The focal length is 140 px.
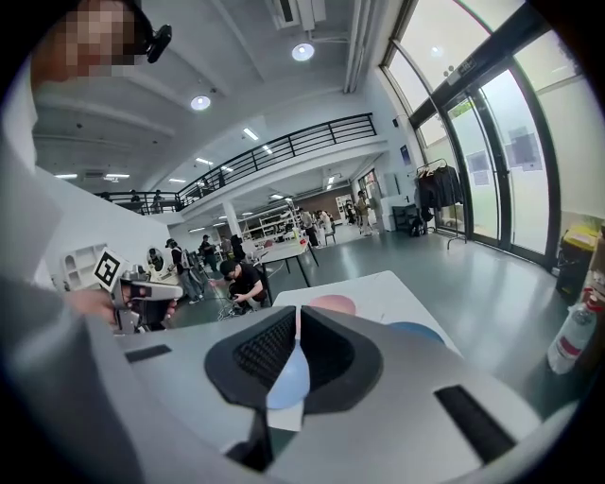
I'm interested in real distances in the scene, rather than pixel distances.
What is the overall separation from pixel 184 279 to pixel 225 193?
2995mm

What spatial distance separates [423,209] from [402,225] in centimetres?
97.4

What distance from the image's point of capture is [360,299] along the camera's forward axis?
2.008 feet

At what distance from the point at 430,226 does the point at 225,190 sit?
593.4 cm

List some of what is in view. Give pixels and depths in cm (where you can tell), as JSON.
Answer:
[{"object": "blue plate", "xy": [289, 378]}, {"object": "pink plate", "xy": [331, 305], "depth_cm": 63.2}]

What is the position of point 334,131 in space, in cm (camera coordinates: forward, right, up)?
(370.2, 101.0, 322.9)

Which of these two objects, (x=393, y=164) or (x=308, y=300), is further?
(x=393, y=164)

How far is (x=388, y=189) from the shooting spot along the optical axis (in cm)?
368.7

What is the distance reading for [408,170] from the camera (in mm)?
2831

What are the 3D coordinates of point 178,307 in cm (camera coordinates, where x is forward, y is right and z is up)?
(258.5, -294.8, -168.3)

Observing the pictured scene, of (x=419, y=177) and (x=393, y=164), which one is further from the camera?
(x=393, y=164)

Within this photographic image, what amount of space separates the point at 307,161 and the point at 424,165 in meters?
2.960

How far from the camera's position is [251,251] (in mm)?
4243

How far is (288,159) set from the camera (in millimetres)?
3797

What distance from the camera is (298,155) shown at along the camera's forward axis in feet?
12.638

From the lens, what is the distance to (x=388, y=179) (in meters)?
3.636

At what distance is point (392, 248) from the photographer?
9.195 feet

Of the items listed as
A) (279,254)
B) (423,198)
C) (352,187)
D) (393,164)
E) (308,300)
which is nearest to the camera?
(308,300)
